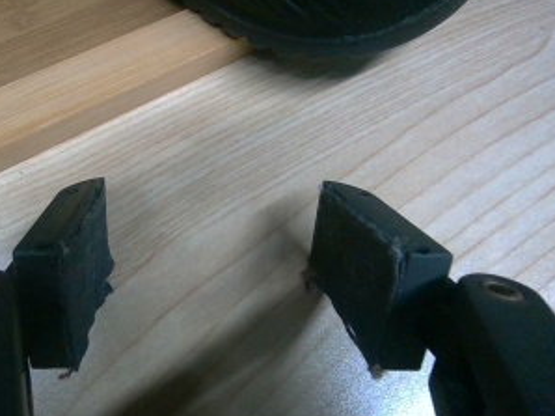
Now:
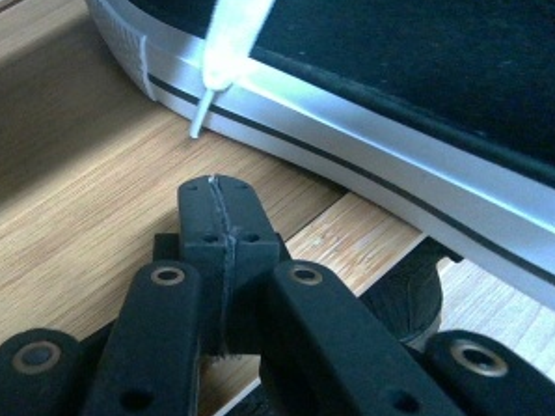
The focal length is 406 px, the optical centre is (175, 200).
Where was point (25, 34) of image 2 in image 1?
out of view
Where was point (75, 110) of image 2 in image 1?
out of view
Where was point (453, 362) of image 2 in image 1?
on the gripper
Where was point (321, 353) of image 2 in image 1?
on the gripper
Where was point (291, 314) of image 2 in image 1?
on the gripper
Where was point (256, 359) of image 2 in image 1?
on the gripper
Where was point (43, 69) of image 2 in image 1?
out of view
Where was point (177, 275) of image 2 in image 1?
on the gripper
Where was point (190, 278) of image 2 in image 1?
on the gripper
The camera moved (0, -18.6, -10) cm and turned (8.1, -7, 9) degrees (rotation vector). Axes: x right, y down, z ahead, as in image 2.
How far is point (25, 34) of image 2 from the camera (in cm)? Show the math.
Same point in image 1: out of view, so can't triangulate
Depth by eye ≈ 18.7 cm
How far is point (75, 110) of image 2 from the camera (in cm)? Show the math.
Same point in image 1: out of view, so can't triangulate
Depth by eye ≈ 15.2 cm
